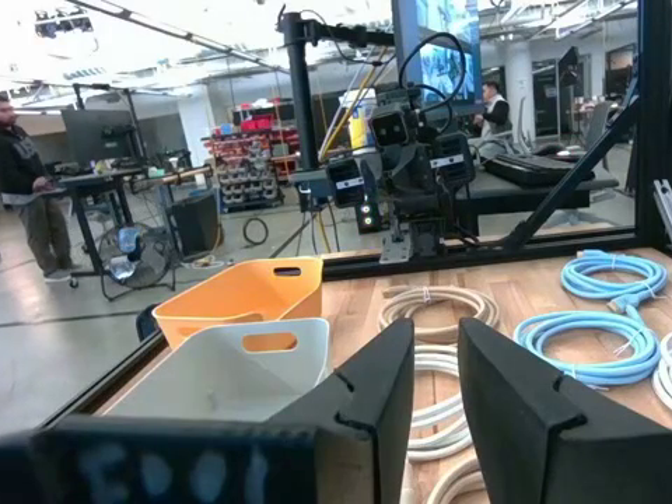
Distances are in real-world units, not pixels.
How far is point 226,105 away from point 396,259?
413.1 centimetres

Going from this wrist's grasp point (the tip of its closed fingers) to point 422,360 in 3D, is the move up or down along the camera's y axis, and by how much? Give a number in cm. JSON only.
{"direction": "down", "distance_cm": 7.4}

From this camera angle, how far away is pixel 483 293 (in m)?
0.502

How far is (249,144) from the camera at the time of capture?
4.141 m

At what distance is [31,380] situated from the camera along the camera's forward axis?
2479 millimetres

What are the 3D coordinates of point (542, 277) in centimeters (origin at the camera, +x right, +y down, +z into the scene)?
(24.2, 3.0, 50.7)

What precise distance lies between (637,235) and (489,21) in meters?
3.731

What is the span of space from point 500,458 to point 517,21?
430.7cm

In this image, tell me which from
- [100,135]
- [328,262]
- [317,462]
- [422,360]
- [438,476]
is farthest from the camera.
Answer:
[100,135]

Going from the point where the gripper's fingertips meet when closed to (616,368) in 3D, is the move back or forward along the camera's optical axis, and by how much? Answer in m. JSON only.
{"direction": "forward", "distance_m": 0.209}

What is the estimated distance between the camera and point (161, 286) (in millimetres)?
3468

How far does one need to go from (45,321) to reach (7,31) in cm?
243.5

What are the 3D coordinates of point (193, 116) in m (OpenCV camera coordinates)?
(-1.288, -1.239, 4.320)

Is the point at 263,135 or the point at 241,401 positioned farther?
the point at 263,135

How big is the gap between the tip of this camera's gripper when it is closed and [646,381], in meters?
0.305

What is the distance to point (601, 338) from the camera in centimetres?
37.4

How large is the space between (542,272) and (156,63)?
173.93 inches

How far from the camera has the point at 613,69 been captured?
3499 mm

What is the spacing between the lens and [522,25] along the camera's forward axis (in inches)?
142.64

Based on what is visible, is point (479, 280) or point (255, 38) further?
point (255, 38)

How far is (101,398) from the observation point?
471 mm

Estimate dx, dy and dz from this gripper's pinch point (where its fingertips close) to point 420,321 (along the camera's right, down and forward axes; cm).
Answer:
(6.8, 5.3, 36.2)

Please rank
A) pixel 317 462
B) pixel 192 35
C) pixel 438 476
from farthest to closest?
1. pixel 192 35
2. pixel 438 476
3. pixel 317 462

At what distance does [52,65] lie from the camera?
4129 mm

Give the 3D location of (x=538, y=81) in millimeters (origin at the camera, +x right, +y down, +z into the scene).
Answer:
(1728, -1455, 3704)

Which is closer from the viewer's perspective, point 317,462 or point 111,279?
point 317,462

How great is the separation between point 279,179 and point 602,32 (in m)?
3.042
